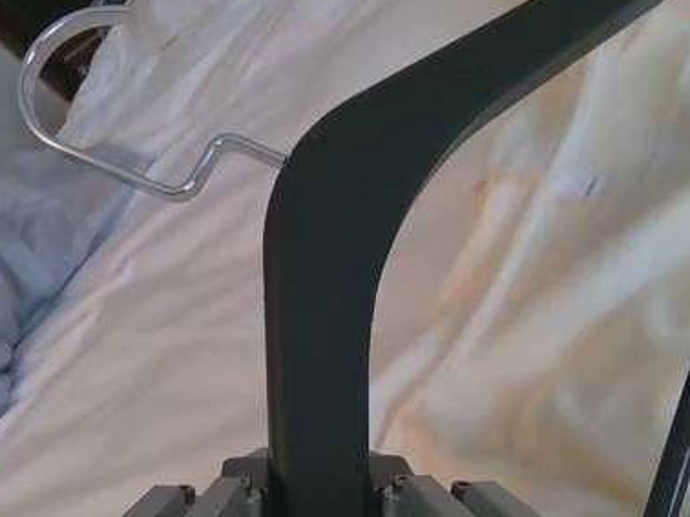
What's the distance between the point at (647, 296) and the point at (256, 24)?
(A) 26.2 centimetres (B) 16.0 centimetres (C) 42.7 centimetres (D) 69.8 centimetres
D
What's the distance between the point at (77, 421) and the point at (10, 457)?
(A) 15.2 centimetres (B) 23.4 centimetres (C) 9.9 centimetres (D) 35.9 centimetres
C
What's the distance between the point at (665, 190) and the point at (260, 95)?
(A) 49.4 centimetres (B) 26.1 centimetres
A
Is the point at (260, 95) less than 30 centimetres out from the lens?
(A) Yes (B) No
B
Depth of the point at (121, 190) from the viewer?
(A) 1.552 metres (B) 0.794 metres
B
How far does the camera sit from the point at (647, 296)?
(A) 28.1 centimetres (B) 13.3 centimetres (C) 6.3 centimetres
A
